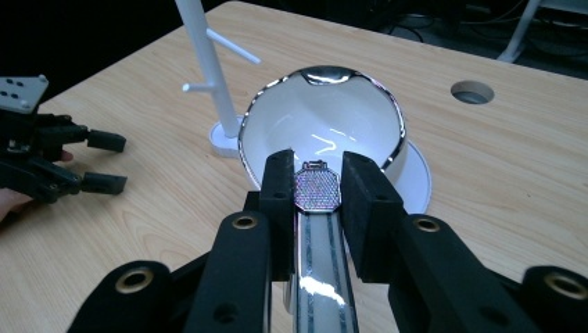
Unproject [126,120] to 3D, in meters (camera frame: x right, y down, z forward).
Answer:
(-0.239, -0.066, 0.430)

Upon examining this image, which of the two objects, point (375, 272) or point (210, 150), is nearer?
point (375, 272)

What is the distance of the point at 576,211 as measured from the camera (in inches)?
10.30

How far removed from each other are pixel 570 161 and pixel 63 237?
520 mm

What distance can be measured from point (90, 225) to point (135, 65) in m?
0.329

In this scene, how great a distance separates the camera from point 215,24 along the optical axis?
1.975 feet

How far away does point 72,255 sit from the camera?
29.6 cm

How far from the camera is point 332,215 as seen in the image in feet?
0.314

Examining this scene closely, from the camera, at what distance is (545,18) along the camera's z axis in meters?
1.542

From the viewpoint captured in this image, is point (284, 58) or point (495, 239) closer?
point (495, 239)

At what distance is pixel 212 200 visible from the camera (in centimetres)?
31.9

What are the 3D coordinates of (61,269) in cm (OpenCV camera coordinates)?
(-22.2, 10.0, 28.7)

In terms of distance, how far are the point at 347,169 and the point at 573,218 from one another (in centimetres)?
27.9

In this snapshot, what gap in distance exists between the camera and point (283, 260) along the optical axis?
82 millimetres

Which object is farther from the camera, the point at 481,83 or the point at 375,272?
the point at 481,83

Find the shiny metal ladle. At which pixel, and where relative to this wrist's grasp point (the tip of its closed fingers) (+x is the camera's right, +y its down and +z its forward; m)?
(321, 131), offset (0.018, -0.041, 0.187)

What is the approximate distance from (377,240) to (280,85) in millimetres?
203

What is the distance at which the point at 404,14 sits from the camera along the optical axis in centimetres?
176.9
